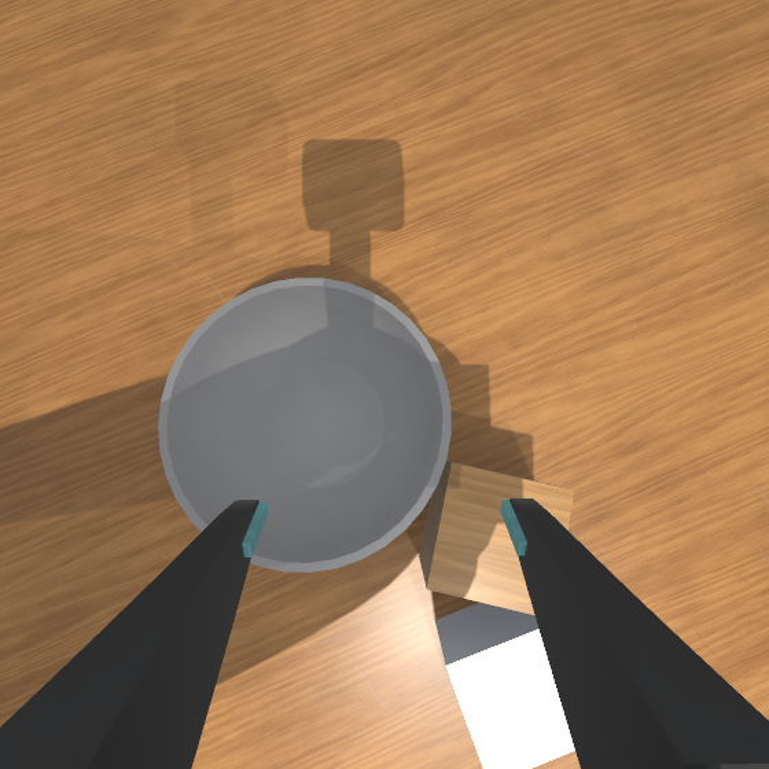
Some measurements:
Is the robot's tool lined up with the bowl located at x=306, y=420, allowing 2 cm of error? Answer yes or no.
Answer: no
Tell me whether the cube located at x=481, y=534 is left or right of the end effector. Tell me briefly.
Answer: Horizontally, the cube located at x=481, y=534 is offset from the gripper to the right.
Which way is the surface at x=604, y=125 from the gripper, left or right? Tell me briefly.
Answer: From the hand's current position, the surface at x=604, y=125 is to the right.
